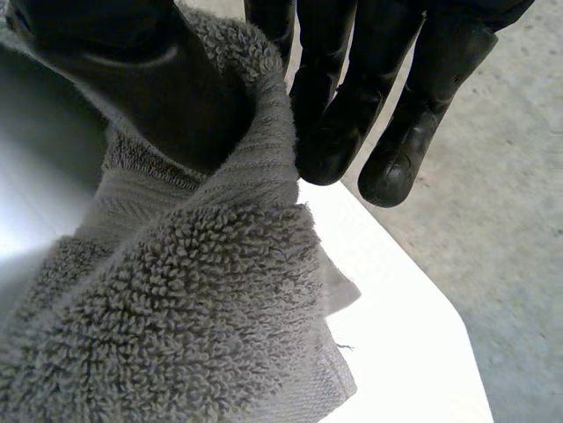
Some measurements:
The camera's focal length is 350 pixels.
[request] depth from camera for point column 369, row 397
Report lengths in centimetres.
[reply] 24.1 centimetres
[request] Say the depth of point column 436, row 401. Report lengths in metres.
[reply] 0.323 metres
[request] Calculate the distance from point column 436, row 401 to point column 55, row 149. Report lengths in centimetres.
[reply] 37.1 centimetres
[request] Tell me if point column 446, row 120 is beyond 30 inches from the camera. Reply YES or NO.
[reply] NO
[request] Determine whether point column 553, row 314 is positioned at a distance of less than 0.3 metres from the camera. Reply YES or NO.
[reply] NO
